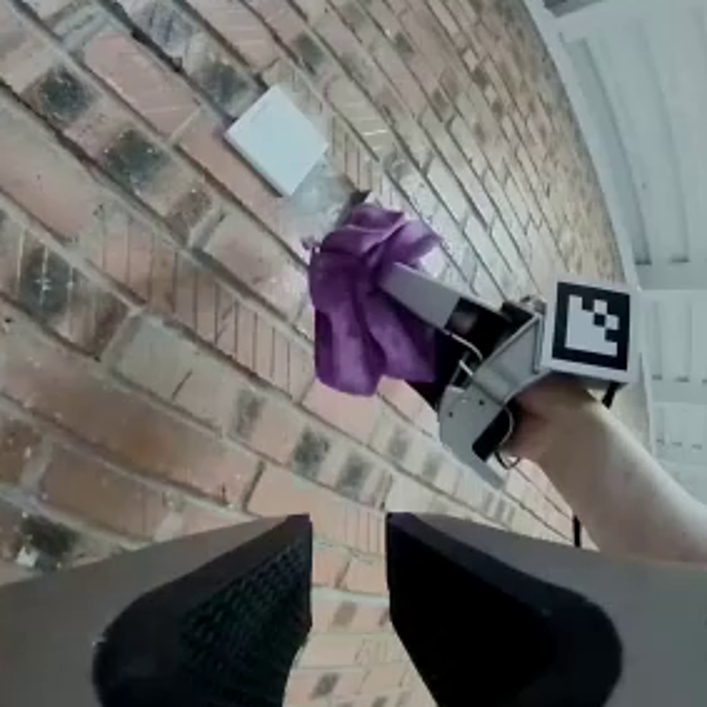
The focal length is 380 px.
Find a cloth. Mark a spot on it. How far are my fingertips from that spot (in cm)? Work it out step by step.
Where the fingertips would meet: pixel (362, 485), depth ≈ 11.0 cm
Cloth: pixel (368, 336), depth ≈ 28.1 cm
Ahead = object depth - fingertip depth = 28.1 - 11.0 = 17.1 cm
Right of the fingertips ≈ 1.6 cm
Down from the fingertips ≈ -3.5 cm
Distance = √(ahead² + right² + down²) = √(17.1² + 1.6² + (-3.5)²) = 17.5 cm
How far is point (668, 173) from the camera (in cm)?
133.4
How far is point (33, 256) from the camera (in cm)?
23.9
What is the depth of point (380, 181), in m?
0.467
